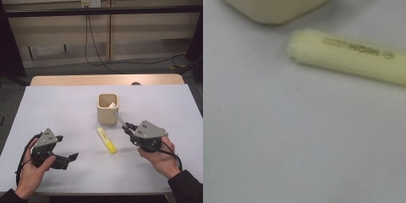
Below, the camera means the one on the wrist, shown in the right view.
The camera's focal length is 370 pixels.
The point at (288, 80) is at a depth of 23 cm.
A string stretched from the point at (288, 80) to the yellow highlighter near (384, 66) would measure 6 cm.
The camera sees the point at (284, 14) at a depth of 26 cm.
